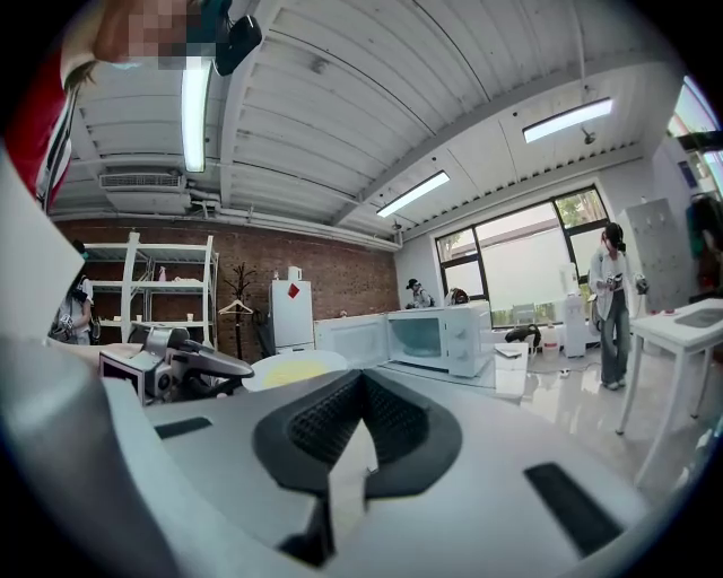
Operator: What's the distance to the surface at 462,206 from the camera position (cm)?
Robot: approximately 282.0cm
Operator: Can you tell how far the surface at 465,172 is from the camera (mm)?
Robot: approximately 1963mm
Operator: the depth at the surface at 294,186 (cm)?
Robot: approximately 214.8cm
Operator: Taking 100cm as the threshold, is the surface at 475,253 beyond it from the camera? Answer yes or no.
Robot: yes
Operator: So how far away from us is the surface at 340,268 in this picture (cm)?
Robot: approximately 328.9cm
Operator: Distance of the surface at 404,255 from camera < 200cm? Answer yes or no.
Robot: no
